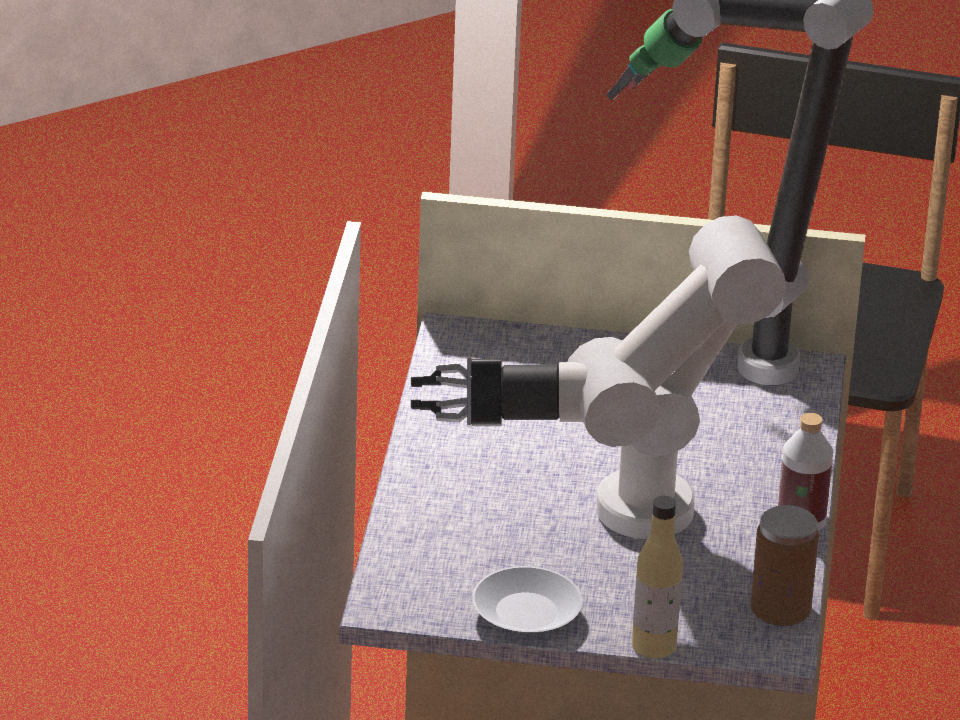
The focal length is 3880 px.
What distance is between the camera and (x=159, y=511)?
687.0 cm

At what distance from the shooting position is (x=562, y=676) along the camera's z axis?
6.16 meters

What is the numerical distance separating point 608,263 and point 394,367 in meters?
1.60

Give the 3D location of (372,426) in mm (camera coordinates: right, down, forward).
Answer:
(-197, 122, 7117)

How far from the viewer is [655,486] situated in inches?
209.88

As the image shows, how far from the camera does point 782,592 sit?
5.16 metres

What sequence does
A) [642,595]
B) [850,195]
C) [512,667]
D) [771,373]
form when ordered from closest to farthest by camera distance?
1. [642,595]
2. [771,373]
3. [512,667]
4. [850,195]

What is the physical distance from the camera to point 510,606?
5.20 m

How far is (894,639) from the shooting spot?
6.63m

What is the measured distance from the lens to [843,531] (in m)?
6.89

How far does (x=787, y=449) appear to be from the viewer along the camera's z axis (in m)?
5.33

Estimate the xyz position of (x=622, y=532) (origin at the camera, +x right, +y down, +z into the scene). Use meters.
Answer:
(0.196, 0.238, 5.348)

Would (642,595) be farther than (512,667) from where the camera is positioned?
No

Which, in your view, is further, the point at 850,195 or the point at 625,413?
the point at 850,195

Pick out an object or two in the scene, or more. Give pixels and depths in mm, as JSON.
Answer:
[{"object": "plate", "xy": [527, 599], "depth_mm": 5217}]

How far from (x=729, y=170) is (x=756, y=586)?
9.355 feet

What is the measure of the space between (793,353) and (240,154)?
2463mm

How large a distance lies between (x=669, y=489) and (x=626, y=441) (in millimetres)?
206
